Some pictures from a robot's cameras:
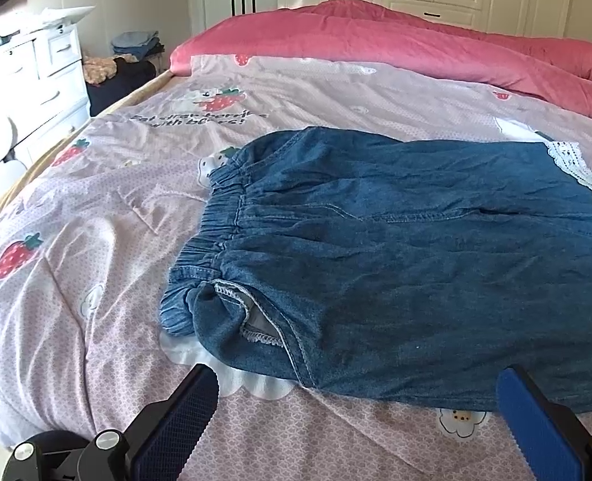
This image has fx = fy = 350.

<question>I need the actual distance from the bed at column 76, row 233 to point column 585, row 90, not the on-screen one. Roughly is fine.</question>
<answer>111 cm</answer>
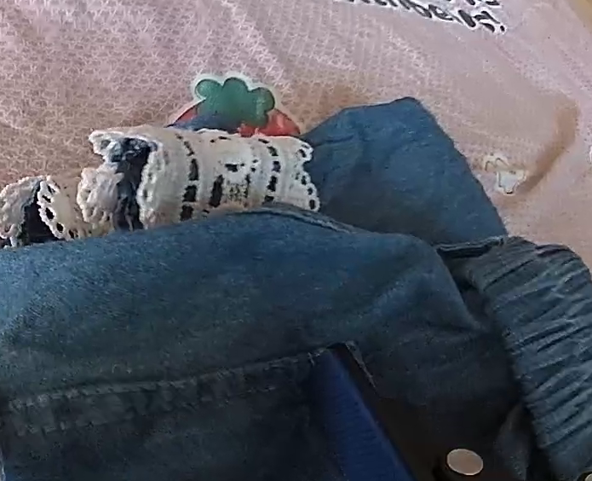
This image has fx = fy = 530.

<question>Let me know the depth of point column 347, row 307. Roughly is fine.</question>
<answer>12 cm</answer>
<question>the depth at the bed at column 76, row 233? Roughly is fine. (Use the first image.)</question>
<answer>31 cm</answer>
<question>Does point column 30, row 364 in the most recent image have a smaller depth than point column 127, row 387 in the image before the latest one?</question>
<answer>Yes</answer>
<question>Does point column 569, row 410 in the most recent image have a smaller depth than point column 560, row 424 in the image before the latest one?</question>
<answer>No</answer>
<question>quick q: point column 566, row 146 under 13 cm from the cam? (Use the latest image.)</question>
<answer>No</answer>
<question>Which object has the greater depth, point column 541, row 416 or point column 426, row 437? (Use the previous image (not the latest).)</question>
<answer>Point column 426, row 437</answer>
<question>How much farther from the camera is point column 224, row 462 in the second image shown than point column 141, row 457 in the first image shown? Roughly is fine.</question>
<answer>3 cm</answer>
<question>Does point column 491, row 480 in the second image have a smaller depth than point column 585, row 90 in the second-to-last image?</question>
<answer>Yes</answer>
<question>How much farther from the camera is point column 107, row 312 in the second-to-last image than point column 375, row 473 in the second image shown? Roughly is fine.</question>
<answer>15 cm</answer>
